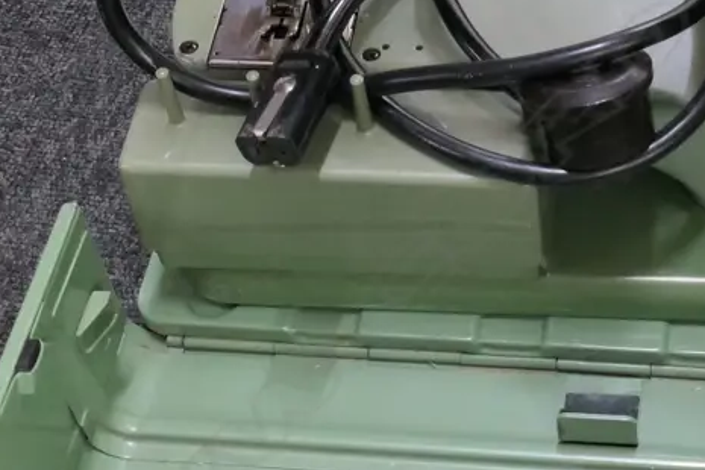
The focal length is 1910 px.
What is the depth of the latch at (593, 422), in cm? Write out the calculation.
Opposite edges: (556, 419), (638, 422)
Physical size ~ 2.8 cm
Size in the image = sqrt((638 - 556)**2 + (422 - 419)**2) = 82 px
Depth = focal length * physical size / size in the image = 1910 * 2.8 / 82 = 65.2 cm
